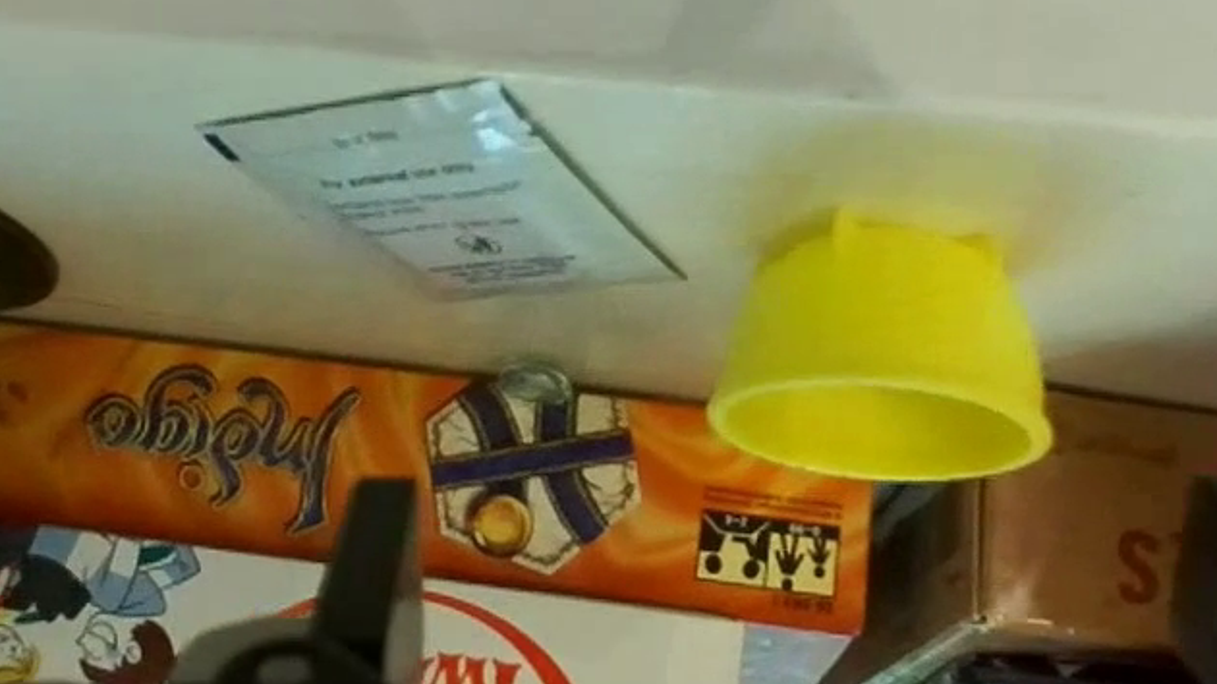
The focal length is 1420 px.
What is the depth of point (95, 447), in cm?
35.8
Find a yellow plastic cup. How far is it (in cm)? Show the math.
Position in the image: (881, 375)
Opposite edges: (736, 325), (1042, 380)
Apparent size = √((1042 − 736)² + (380 − 325)²) = 311 px
True size ≈ 5.3 cm
Depth = focal length × true size ÷ apparent size = 1420 × 5.3 ÷ 311 = 24.2 cm
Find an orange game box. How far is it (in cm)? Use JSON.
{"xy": [31, 424], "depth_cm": 36.2}
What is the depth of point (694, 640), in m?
0.327
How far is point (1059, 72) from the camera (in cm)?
21.2
